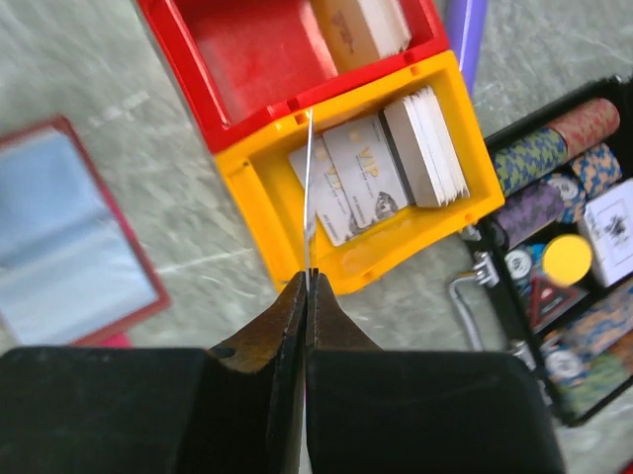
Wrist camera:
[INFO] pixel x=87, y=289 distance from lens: 11.1 in.
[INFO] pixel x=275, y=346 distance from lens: 3.2 in.
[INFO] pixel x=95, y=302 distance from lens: 11.2 in.
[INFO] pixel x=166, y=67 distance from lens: 11.6 in.
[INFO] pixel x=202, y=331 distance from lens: 12.3 in.
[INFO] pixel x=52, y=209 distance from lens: 10.8 in.
